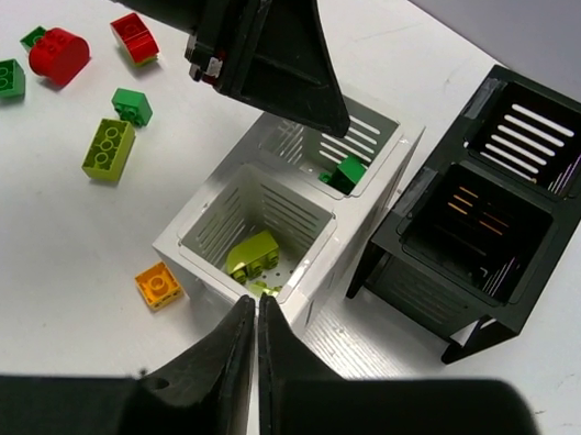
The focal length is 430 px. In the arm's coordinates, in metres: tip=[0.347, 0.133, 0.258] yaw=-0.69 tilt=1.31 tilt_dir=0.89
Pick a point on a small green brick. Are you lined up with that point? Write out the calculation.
Small green brick: pixel (133, 108)
Where the gripper would land if it went straight down: (271, 393)
Gap right in the picture ≈ -0.149 m
Gap up in the picture ≈ 0.284 m
Picture right, in the arm's axes = (cos(yaw), sin(yaw)) = (cos(-0.69), sin(-0.69)) = (0.771, -0.637)
Picture up, in the arm's axes = (-sin(yaw), cos(yaw)) = (0.637, 0.771)
Move = gap right · picture right + gap up · picture up = -0.149 · (0.771, -0.637) + 0.284 · (0.637, 0.771) = (0.066, 0.314) m
New position = tip + move = (0.347, 0.133) + (0.066, 0.314) = (0.413, 0.447) m
Length of the move = √(0.066² + 0.314²) = 0.321 m
Lined up (within 0.02 m)? 0.321 ≥ 0.02, so no
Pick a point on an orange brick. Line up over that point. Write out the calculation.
Orange brick: pixel (159, 289)
Where the gripper would land if it went straight down: (271, 393)
Gap right in the picture ≈ -0.100 m
Gap up in the picture ≈ 0.086 m
Picture right, in the arm's axes = (cos(yaw), sin(yaw)) = (cos(-0.69), sin(-0.69)) = (0.771, -0.637)
Picture up, in the arm's axes = (-sin(yaw), cos(yaw)) = (0.637, 0.771)
Move = gap right · picture right + gap up · picture up = -0.100 · (0.771, -0.637) + 0.086 · (0.637, 0.771) = (-0.022, 0.130) m
New position = tip + move = (0.347, 0.133) + (-0.022, 0.130) = (0.325, 0.263) m
Length of the move = √((-0.022)² + 0.130²) = 0.132 m
Lined up before moving (within 0.02 m)? 0.132 ≥ 0.02, so no
